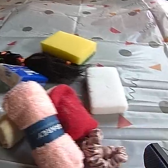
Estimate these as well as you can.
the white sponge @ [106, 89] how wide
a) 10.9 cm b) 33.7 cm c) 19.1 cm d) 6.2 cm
d)
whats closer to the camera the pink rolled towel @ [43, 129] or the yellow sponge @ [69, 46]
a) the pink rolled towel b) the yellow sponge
a)
